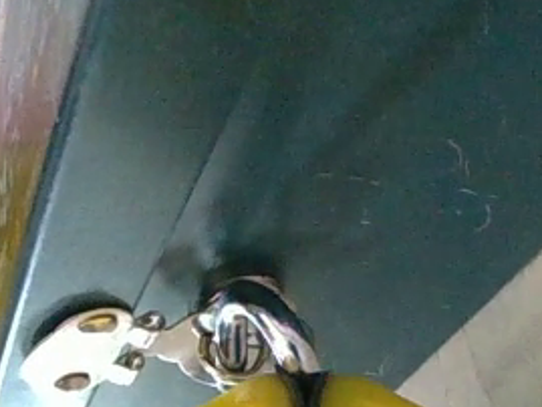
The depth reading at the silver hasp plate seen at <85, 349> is 10 centimeters.
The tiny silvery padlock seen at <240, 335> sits 10 centimeters from the camera.
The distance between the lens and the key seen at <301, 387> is 9 centimeters.
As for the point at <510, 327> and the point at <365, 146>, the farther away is the point at <510, 327>.
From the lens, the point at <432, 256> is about 11 centimeters away.
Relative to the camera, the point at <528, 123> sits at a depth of 9 centimeters.
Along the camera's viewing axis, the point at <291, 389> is 9 centimeters out.
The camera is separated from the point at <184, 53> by 7 centimeters.
